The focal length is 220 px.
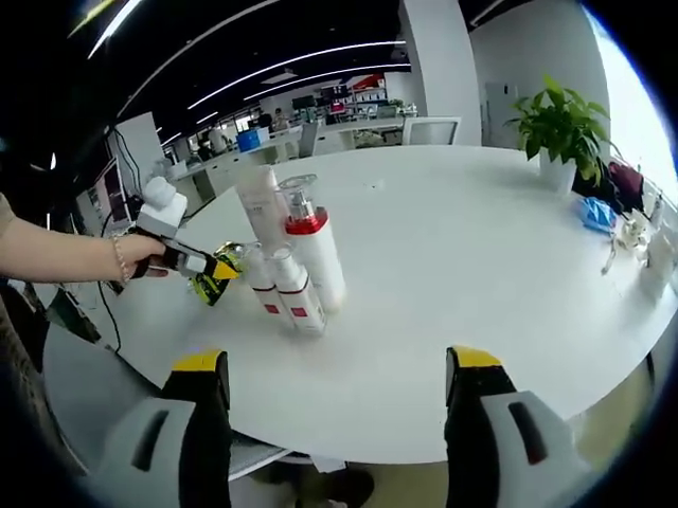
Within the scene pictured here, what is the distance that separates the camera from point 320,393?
192 mm

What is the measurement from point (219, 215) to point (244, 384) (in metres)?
0.621

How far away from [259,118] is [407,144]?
500.1 centimetres

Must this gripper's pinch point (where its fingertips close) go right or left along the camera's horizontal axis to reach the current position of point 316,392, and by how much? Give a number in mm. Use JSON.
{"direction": "left", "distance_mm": 32}

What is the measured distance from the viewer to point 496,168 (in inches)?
23.39

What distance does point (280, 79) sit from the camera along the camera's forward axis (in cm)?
392.0

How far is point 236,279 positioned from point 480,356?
0.379 metres

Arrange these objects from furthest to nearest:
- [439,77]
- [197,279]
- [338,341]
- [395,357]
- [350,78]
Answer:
[350,78] → [439,77] → [197,279] → [338,341] → [395,357]

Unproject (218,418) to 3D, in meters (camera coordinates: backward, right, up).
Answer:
(-0.060, -0.046, -0.064)

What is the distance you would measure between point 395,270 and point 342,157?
81.0 centimetres

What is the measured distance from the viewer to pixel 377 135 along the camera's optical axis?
398.6cm

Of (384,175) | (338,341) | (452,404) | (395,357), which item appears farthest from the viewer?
(384,175)

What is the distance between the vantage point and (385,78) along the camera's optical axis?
13.589 ft

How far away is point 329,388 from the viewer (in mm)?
194

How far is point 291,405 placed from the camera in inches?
7.20

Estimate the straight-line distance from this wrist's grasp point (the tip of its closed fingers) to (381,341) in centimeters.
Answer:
11.6

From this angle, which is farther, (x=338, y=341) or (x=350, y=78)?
(x=350, y=78)

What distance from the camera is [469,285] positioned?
0.259 m

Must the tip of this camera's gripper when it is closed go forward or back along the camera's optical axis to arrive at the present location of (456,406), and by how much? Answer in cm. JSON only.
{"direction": "back", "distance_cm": 6.6}

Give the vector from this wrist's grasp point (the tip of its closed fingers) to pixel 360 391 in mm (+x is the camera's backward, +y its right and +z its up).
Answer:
(-59, 12, -78)

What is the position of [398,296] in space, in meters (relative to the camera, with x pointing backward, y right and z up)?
(-0.274, 0.079, -0.055)

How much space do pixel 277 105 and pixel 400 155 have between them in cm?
519.9

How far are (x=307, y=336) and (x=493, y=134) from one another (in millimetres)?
3406

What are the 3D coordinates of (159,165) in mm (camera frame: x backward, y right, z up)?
(-2751, -3100, 1548)

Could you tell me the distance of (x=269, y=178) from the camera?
203mm

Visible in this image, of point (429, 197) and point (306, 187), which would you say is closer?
point (306, 187)
